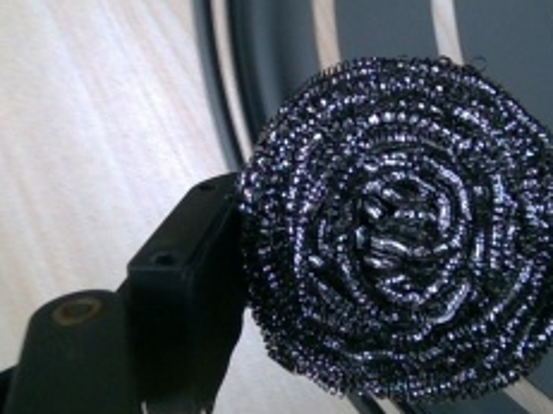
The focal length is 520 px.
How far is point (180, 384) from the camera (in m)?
0.07
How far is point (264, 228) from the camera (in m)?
0.08
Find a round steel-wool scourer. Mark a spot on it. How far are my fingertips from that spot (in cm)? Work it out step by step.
Where the fingertips would meet: at (387, 199), depth ≈ 11.2 cm
Round steel-wool scourer: at (405, 183), depth ≈ 7.7 cm
Ahead = object depth - fingertip depth = 7.7 - 11.2 = -3.5 cm
Right of the fingertips ≈ 0.0 cm
Down from the fingertips ≈ -0.5 cm
Straight-line distance = sqrt(ahead^2 + right^2 + down^2) = sqrt((-3.5)^2 + 0.0^2 + (-0.5)^2) = 3.5 cm
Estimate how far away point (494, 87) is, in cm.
8.0
